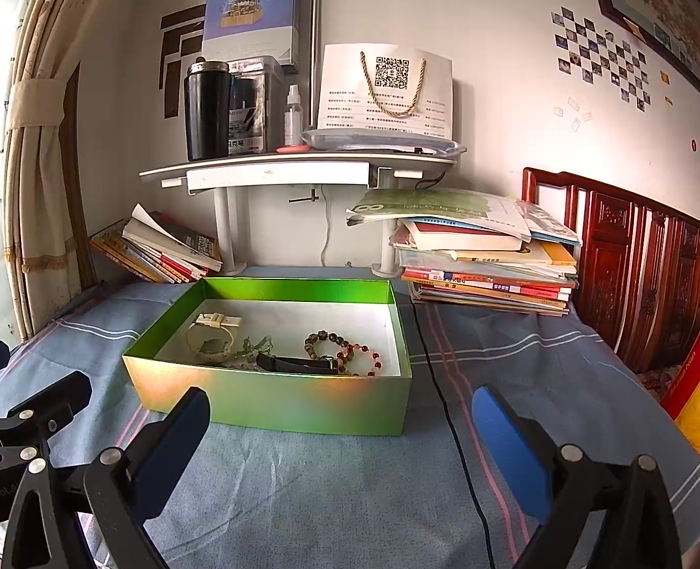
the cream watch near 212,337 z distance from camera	0.345 metres
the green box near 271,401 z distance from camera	0.248 metres
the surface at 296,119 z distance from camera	0.476 metres
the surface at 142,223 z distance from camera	0.512 metres
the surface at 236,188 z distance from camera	0.644 metres
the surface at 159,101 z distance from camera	0.550 metres
